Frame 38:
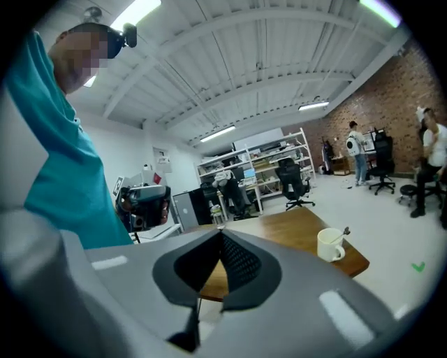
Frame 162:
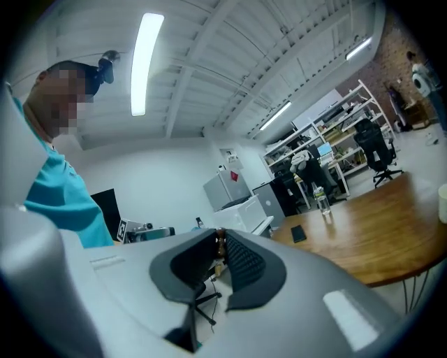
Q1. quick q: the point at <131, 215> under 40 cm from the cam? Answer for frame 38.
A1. yes

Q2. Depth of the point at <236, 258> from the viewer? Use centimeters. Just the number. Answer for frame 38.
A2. 7.9

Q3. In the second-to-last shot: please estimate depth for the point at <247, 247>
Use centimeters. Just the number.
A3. 7.0

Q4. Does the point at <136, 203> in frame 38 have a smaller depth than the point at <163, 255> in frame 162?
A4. no

